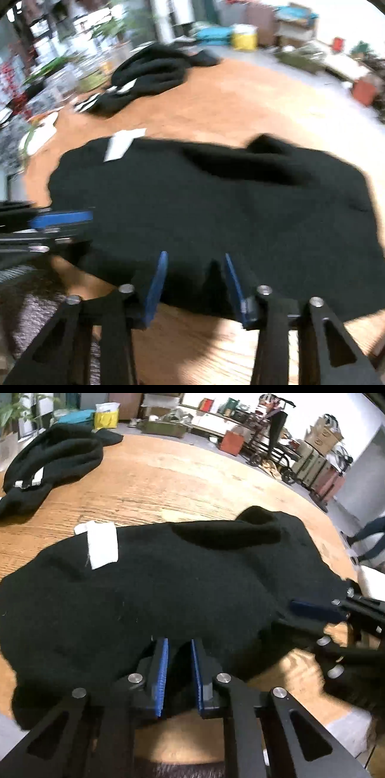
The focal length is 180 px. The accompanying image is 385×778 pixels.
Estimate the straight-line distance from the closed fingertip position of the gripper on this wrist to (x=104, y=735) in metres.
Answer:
0.090

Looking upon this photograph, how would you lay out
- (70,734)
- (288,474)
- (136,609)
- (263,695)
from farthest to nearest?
(288,474), (136,609), (263,695), (70,734)

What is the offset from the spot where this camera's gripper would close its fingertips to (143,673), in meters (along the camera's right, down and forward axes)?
(-0.013, -0.001, -0.048)

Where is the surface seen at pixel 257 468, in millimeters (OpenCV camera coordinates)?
(775, -1366, 1729)

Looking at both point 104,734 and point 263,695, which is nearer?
point 104,734

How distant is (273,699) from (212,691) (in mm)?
28

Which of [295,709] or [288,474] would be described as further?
[288,474]

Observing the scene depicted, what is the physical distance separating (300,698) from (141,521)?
37.0cm

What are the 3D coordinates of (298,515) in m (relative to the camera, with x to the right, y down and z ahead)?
(0.332, -0.221, 0.469)

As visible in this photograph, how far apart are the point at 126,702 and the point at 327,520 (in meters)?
0.868

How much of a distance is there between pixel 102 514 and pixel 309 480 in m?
3.155

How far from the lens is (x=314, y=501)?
6.710 feet

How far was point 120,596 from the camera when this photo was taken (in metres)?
0.142

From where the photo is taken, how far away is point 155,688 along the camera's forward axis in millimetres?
69

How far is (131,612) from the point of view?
0.459 ft

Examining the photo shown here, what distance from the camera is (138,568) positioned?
6.23 inches

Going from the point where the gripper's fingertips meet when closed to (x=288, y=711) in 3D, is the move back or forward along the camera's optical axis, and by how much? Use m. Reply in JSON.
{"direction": "back", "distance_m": 0.074}

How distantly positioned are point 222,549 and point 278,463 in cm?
245.4

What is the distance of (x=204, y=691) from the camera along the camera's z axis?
7.0cm

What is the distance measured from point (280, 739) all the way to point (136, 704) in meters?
0.058

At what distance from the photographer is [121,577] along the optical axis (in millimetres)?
150

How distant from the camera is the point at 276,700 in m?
0.061

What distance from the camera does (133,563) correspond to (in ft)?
0.523

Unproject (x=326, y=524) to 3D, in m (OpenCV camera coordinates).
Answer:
(0.534, -0.248, 0.556)

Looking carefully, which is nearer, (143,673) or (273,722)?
(273,722)

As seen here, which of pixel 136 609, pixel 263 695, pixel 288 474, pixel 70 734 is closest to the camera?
pixel 70 734

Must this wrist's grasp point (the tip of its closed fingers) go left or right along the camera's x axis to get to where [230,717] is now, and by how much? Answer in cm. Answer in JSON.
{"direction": "right", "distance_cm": 2.5}
